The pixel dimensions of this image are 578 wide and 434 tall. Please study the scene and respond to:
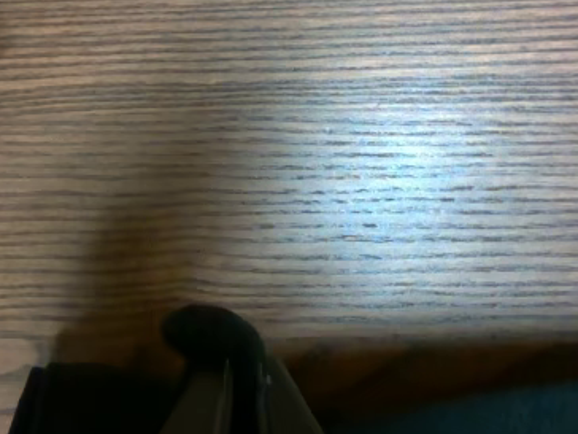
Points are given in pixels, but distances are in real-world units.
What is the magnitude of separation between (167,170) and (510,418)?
0.467 feet

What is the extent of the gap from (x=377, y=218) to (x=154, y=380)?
0.10 metres

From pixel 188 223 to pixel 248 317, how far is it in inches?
1.51

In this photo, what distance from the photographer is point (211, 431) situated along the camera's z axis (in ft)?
0.21

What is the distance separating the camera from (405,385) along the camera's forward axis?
0.18m

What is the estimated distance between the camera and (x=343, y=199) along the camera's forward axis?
179 millimetres

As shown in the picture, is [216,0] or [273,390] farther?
[216,0]

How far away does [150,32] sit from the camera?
0.571ft

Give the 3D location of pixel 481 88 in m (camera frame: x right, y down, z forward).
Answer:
(0.065, -0.044, 0.179)

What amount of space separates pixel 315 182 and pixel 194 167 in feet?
0.14

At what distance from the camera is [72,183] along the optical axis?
0.575ft

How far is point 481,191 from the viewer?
181mm

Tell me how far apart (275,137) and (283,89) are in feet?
0.06

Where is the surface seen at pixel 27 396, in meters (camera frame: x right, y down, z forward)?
(-0.088, 0.061, 0.170)

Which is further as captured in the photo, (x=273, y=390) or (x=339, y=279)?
(x=339, y=279)

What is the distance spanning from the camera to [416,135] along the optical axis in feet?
0.59

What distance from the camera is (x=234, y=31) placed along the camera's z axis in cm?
17.5

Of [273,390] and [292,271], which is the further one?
[292,271]

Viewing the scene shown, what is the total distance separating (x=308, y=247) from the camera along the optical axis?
0.589ft

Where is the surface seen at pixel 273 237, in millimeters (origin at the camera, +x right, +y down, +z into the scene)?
(-6, 7, 179)

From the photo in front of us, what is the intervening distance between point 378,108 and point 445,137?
2.5 cm
